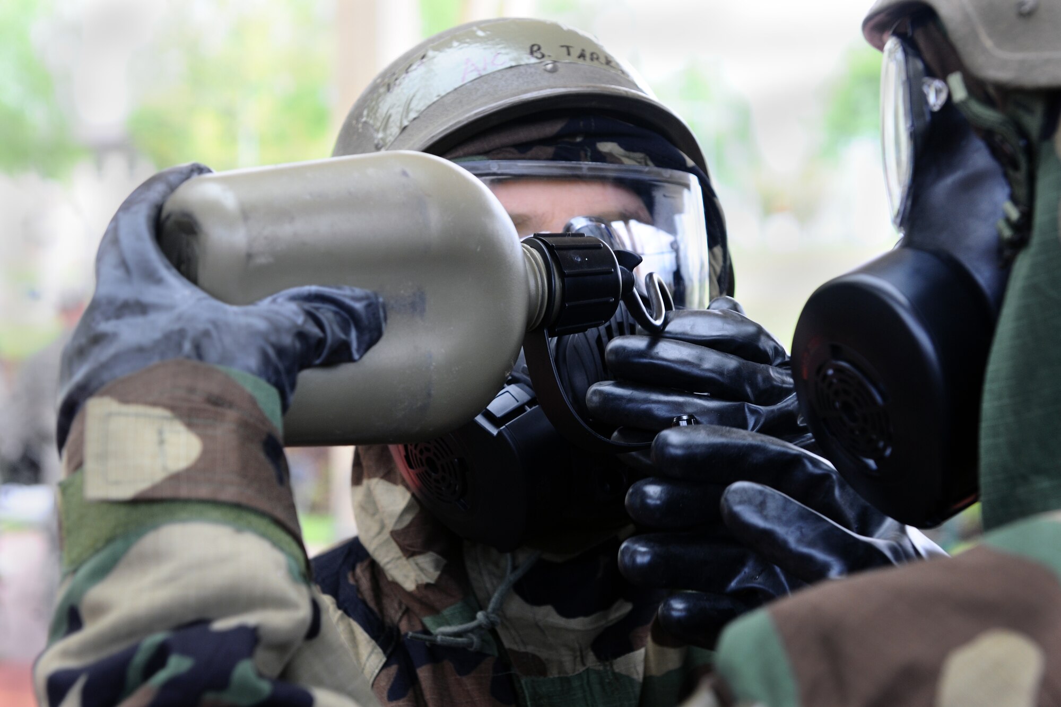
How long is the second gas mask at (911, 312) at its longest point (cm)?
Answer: 22.2 centimeters
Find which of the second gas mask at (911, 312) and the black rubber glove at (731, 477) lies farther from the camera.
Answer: the black rubber glove
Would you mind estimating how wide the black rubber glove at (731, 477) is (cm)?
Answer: 13.3 centimeters
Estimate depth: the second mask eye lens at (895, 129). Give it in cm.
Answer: 68.9 centimeters
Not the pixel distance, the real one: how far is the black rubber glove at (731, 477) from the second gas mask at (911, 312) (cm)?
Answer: 18.5 centimeters
